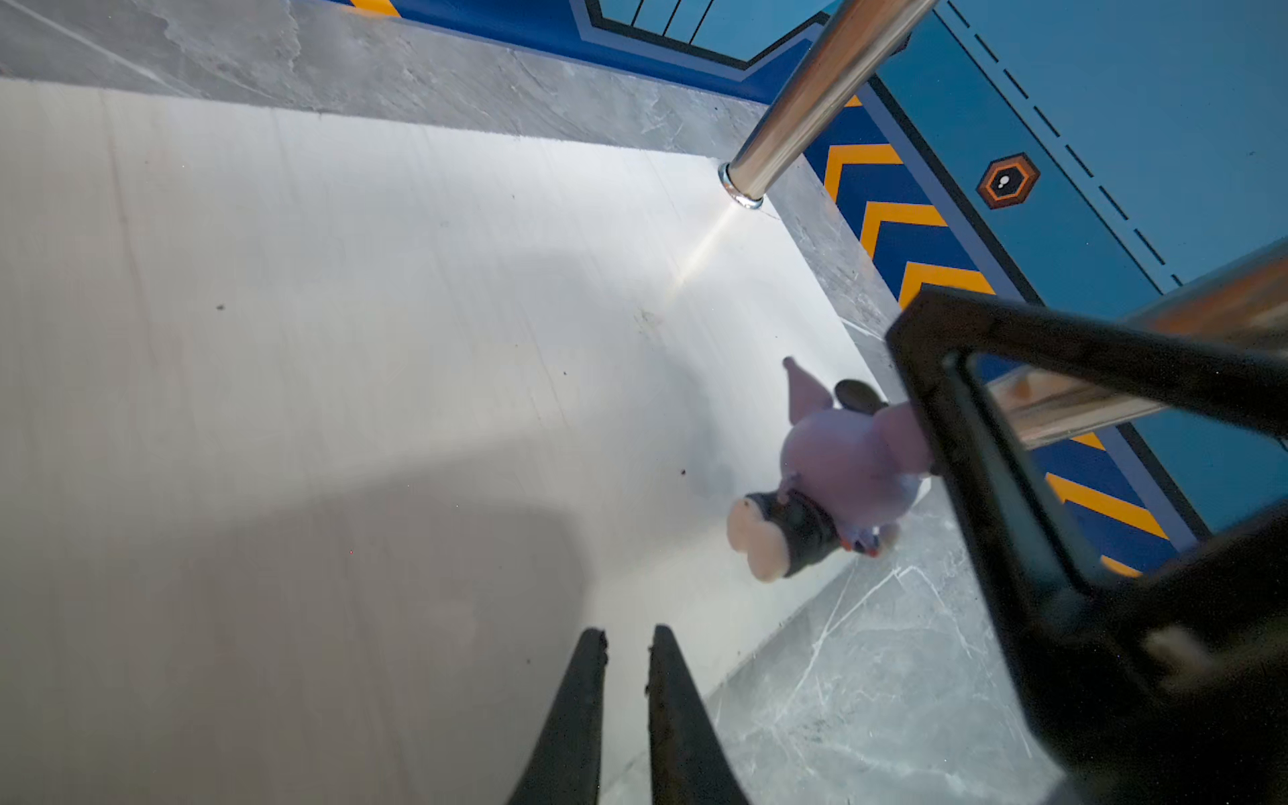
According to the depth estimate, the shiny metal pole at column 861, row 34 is 19 cm from the camera.
